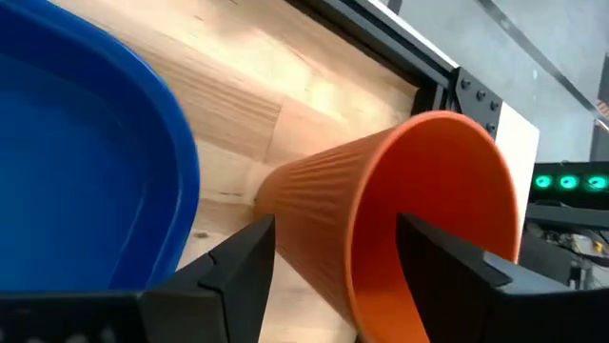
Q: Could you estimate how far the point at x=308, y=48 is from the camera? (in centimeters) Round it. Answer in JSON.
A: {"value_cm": 19}
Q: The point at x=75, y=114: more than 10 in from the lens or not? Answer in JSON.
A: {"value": false}
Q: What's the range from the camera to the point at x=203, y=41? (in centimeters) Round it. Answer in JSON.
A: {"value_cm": 16}
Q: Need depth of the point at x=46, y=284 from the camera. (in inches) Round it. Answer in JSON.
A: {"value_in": 5}
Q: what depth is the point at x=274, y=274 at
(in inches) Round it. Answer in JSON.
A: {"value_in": 7}
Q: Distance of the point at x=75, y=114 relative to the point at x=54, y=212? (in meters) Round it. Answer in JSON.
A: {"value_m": 0.04}
